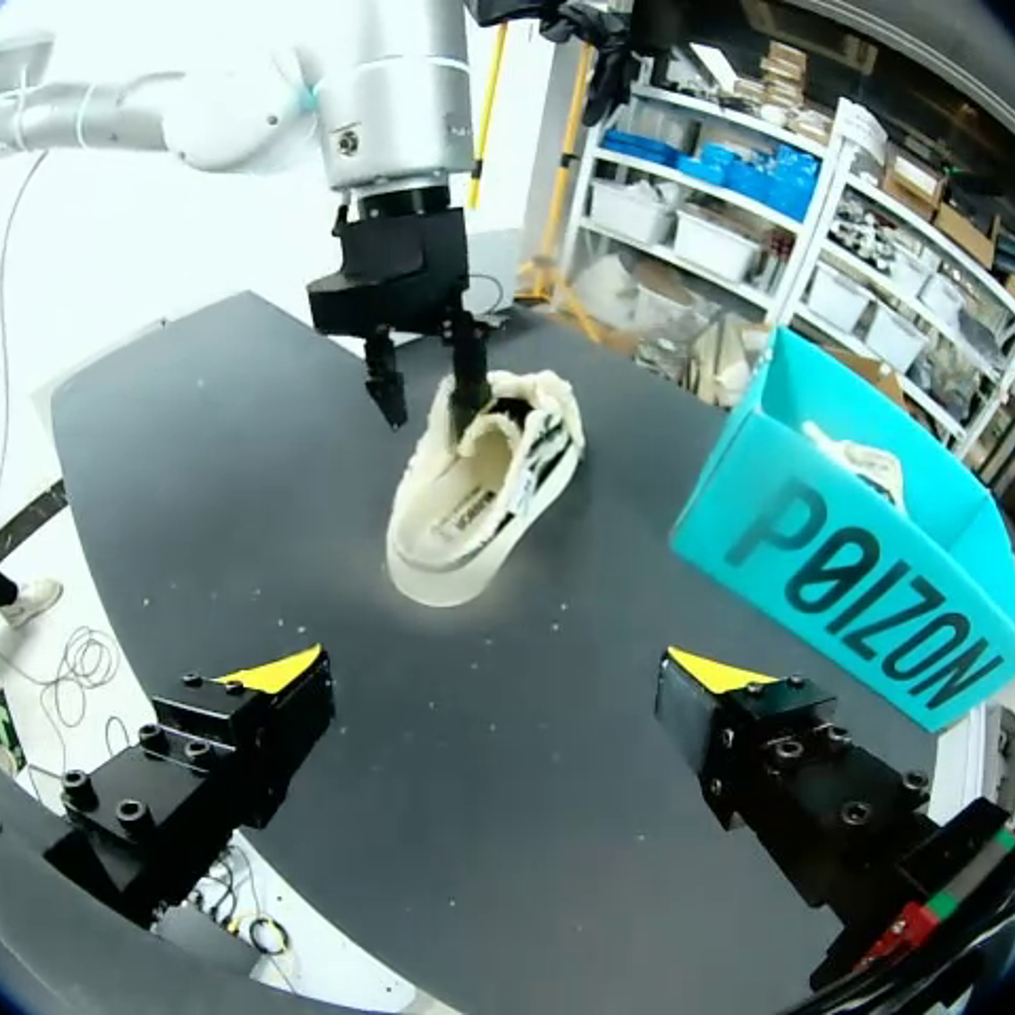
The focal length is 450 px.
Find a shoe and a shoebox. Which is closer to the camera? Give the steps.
Shoe: at (466, 476), depth ≈ 33.0 cm
Shoebox: at (857, 574), depth ≈ 26.2 cm
Depths: 26.2 < 33.0
Answer: shoebox
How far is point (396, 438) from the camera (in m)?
0.421
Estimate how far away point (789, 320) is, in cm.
164.5
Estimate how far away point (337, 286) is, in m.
0.221
